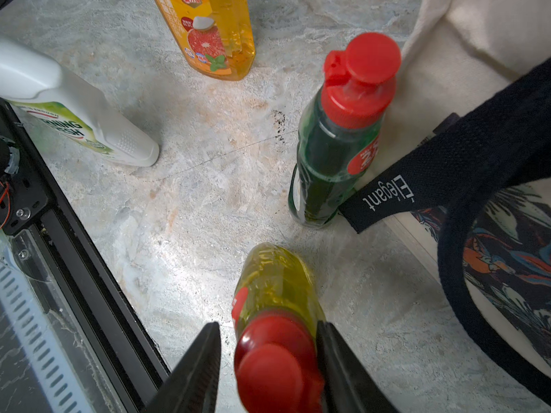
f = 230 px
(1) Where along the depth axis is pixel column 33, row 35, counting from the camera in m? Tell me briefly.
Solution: 0.354 meters or so.
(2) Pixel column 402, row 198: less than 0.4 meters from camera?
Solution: yes
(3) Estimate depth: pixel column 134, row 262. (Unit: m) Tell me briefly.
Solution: It's roughly 0.282 meters from the lens.
